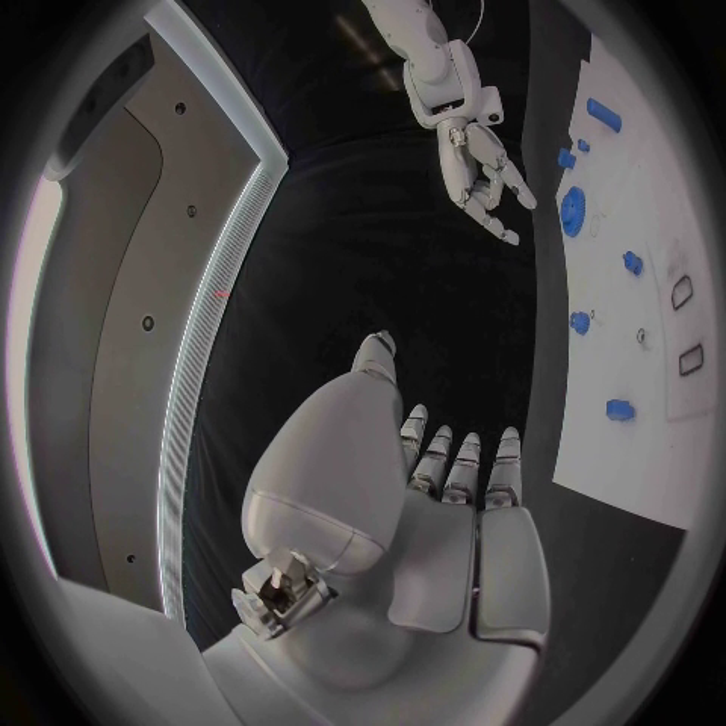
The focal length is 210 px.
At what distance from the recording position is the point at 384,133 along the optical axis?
0.900 m

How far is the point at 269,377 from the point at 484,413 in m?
0.804

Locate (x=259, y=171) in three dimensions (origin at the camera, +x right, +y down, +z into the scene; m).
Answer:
(-0.736, -1.059, 1.081)

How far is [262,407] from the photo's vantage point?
2.682ft

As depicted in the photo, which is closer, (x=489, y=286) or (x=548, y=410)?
(x=548, y=410)

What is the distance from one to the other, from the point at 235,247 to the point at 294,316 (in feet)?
2.362

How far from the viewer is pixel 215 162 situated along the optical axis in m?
0.844

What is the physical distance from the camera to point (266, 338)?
0.885 m

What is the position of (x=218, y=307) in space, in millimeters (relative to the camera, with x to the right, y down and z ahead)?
(-916, -279, 1079)

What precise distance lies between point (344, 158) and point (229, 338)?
1.060 meters

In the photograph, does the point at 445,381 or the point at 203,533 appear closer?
the point at 445,381

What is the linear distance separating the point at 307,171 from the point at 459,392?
134.3 centimetres

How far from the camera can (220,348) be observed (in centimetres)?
104.6

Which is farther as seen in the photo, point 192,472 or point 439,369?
point 192,472

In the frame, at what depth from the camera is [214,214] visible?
3.089ft

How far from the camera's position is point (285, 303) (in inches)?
34.70

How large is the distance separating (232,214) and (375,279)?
3.530ft

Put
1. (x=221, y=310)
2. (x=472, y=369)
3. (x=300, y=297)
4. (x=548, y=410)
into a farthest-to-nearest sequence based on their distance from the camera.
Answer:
(x=221, y=310) → (x=300, y=297) → (x=472, y=369) → (x=548, y=410)

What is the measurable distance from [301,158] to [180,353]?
1.325 metres

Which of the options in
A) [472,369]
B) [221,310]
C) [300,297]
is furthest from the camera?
[221,310]

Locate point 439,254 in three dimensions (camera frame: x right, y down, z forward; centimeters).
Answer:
(24.9, -30.0, 65.1)

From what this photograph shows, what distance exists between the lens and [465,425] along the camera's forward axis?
52.4 centimetres

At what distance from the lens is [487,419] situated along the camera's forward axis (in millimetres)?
503
